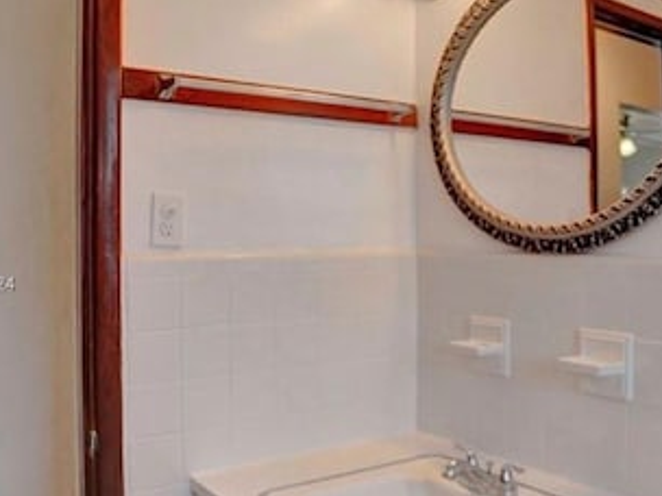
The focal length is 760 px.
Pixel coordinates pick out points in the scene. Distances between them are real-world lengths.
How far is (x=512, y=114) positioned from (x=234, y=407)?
2.82ft

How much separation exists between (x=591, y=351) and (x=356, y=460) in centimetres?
58

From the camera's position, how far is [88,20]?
1521 millimetres

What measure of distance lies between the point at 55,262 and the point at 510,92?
4.79 ft

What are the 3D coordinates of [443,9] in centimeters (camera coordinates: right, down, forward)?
(27, -56, 178)

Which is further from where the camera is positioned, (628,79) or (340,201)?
(340,201)

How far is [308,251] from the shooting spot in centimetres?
172

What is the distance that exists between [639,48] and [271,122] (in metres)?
0.77

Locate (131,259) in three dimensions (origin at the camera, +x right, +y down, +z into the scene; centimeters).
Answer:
(-37, 3, 152)

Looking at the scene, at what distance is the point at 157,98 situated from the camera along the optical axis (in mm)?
1551

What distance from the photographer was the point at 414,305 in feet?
6.06

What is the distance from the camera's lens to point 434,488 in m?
1.49

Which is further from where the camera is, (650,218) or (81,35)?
(81,35)

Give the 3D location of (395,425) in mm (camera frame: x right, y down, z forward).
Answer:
(160, 433, 1825)

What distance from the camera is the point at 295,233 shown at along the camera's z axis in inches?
67.1

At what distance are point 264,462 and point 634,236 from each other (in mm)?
908

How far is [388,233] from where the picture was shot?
1829 mm

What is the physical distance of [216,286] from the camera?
161 centimetres

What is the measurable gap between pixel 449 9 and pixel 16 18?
4.15 feet

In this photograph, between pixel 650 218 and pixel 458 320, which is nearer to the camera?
pixel 650 218

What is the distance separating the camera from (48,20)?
235 cm
